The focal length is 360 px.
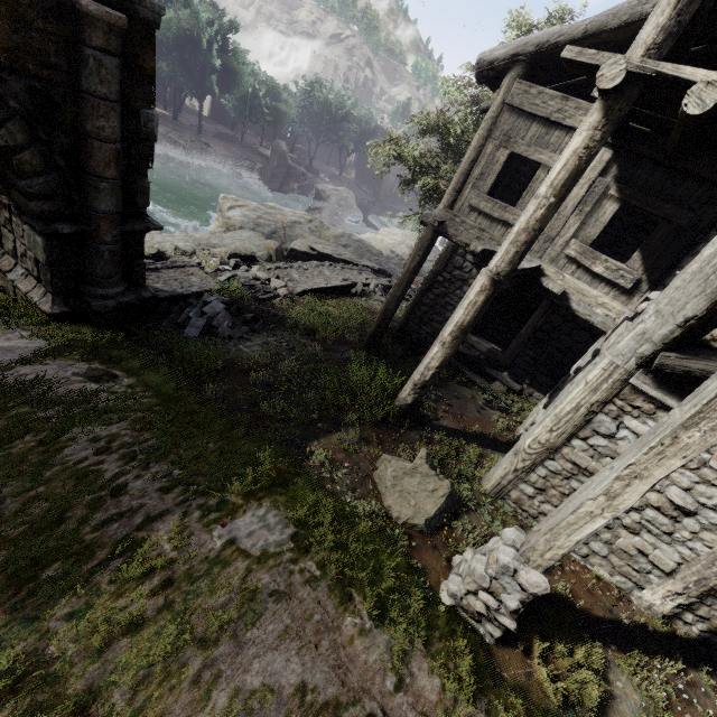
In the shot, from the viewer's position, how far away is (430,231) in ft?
29.1

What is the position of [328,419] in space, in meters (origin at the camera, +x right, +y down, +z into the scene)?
(-0.59, 1.20, 7.07)

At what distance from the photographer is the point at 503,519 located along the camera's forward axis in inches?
242

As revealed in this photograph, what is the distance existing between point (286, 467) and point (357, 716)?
2974 mm

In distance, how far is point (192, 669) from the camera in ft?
10.4

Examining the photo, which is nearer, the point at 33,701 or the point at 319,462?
the point at 33,701

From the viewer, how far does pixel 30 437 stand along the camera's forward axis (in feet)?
15.4

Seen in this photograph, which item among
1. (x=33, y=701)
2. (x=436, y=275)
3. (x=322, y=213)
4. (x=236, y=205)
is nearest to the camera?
(x=33, y=701)

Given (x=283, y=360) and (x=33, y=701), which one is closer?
(x=33, y=701)

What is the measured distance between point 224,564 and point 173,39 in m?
48.3

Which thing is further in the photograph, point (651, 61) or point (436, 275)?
point (436, 275)

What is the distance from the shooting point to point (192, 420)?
18.9 ft

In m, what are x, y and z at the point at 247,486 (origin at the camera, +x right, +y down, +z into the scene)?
(-1.53, 1.76, 4.93)

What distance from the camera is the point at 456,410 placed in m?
8.98

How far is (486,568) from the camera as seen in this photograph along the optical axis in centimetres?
416

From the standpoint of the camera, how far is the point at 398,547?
4902 millimetres

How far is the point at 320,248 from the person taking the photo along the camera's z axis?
19359 millimetres

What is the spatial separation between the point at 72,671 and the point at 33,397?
3746 mm

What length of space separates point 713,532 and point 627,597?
1.64 metres

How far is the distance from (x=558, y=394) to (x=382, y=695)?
561cm

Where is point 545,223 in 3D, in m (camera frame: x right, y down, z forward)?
(2.77, -2.00, 5.32)

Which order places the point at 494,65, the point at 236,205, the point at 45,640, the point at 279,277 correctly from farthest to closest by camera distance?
the point at 236,205, the point at 279,277, the point at 494,65, the point at 45,640

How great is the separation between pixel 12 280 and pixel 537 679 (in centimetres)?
1129
